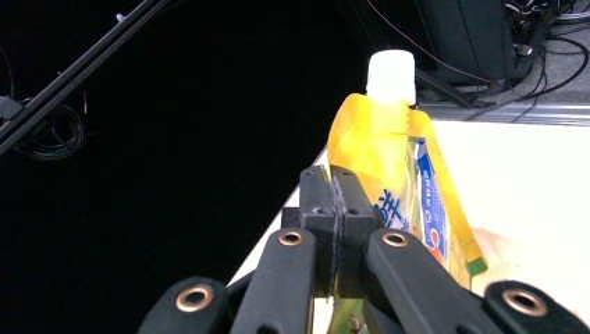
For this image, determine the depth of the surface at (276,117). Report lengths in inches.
45.8 in
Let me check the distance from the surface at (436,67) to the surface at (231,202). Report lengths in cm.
107.7 cm
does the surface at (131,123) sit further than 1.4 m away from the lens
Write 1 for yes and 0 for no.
0
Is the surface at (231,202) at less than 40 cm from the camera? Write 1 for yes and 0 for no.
0
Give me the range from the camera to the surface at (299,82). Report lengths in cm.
121.0 cm
